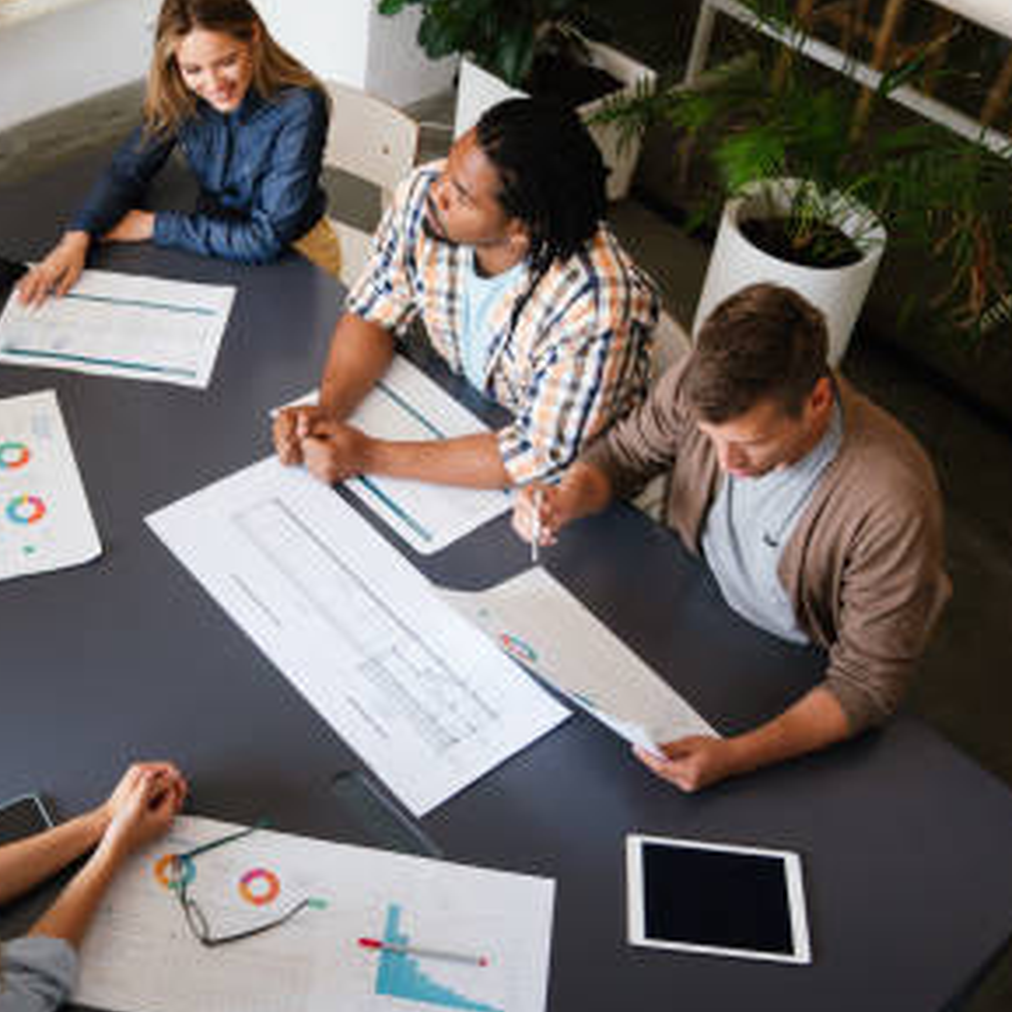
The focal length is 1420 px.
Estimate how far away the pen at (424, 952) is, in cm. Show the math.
Opposite edges: (357, 942), (489, 963)
Physical size across the view ≈ 15.6 cm
Size in pixels = √((489 - 357)² + (963 - 942)²) = 134 px
Depth = focal length × physical size / size in pixels = 1420 × 15.6 / 134 = 165.3 cm
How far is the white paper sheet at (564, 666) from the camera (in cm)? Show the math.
Opposite edges: (443, 591), (713, 733)
Physical size across the view ≈ 40.9 cm
Size in pixels = √((713 - 443)² + (733 - 591)²) = 305 px
Depth = focal length × physical size / size in pixels = 1420 × 40.9 / 305 = 190.4 cm
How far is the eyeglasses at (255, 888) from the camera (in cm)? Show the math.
Opposite edges: (198, 944), (320, 898)
Physical size across the view ≈ 15.5 cm
Size in pixels = √((320 - 198)² + (944 - 898)²) = 130 px
Depth = focal length × physical size / size in pixels = 1420 × 15.5 / 130 = 169.3 cm
